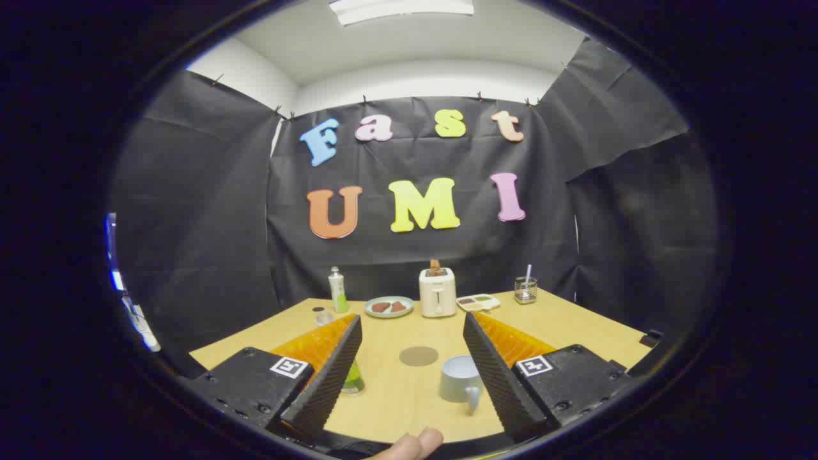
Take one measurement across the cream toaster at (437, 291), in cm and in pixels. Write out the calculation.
Actual size ≈ 12.0 cm
Opposite edges: (420, 293), (455, 291)
Size in the image = √((455 - 420)² + (293 - 291)²) = 35 px
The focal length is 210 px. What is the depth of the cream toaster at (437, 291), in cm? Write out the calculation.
Depth = focal length × actual size / size in the image = 210 × 12.0 / 35 = 72.0 cm
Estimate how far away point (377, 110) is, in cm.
109.6
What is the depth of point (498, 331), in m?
0.113
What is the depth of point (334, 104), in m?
1.123
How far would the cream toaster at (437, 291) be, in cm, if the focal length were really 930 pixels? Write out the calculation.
Depth = focal length × actual size / size in the image = 930 × 12.0 / 35 = 318.9 cm
